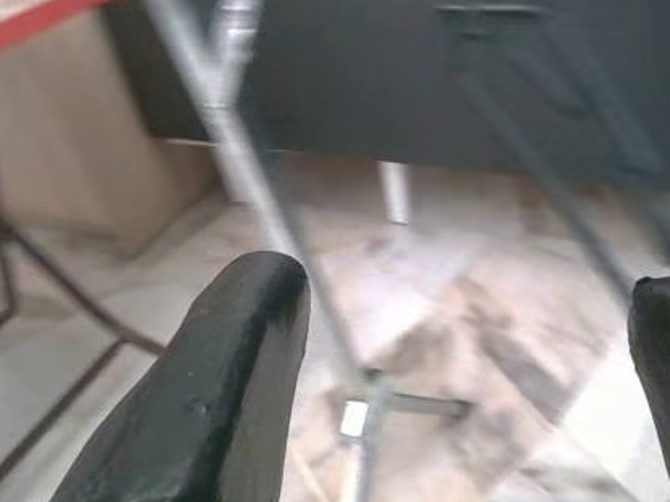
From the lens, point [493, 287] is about 1189 millimetres away.
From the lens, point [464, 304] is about 1168 millimetres away.
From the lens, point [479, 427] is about 974 millimetres away.
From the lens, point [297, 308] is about 98 millimetres away.
